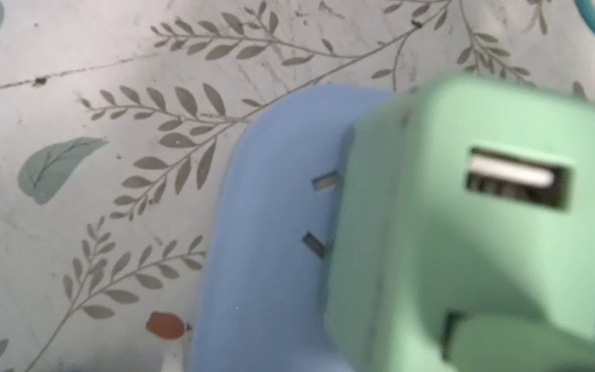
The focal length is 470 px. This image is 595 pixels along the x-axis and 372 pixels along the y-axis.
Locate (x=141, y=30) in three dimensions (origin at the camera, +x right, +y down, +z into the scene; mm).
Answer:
(-43, -40, 123)

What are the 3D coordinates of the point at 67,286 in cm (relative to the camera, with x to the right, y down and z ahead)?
(-5.9, 2.4, 12.0)

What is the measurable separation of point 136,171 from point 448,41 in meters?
0.096

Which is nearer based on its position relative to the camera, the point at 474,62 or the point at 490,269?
the point at 490,269

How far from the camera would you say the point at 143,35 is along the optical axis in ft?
0.403

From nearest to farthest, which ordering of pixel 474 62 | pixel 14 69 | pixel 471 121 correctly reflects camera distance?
1. pixel 471 121
2. pixel 14 69
3. pixel 474 62

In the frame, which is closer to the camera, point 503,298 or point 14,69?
point 503,298

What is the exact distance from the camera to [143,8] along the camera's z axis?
0.402 ft

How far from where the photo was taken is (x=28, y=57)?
11.7cm

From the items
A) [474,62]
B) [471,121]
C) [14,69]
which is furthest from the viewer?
[474,62]

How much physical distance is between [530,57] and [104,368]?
0.145 m

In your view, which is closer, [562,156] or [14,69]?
[562,156]

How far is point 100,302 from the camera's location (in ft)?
0.399

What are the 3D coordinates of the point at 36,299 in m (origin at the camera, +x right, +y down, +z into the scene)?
(-0.067, 0.027, 0.119)

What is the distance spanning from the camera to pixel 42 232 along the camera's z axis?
11.9 cm

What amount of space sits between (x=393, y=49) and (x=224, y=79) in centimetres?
5.0

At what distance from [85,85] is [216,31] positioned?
38 mm

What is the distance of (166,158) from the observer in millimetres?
124

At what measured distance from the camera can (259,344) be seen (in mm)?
98

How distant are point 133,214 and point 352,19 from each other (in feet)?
0.261

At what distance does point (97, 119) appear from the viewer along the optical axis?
121 mm

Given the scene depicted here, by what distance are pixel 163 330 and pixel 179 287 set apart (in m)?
0.011

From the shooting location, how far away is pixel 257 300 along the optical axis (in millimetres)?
98
